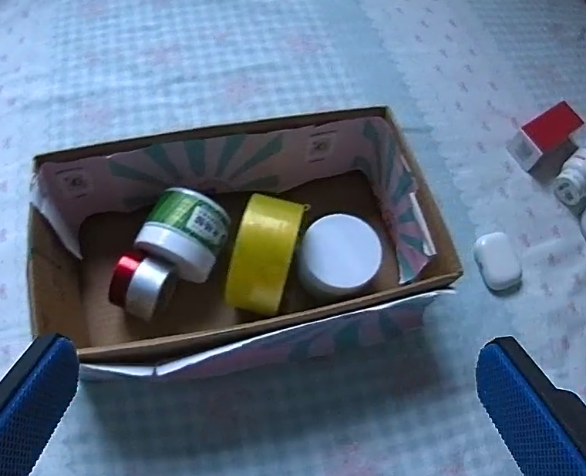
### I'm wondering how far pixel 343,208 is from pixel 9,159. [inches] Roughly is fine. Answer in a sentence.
It's about 14in.

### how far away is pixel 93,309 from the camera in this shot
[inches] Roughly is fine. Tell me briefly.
Around 15in.

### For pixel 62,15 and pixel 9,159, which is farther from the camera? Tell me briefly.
Farther: pixel 62,15

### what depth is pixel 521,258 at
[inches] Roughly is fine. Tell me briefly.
Maybe 18in.

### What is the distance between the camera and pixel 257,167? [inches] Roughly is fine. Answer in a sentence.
I'd say 16in.

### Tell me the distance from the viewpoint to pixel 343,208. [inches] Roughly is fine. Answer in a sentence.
It's about 18in away.

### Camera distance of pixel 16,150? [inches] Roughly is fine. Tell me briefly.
18in.

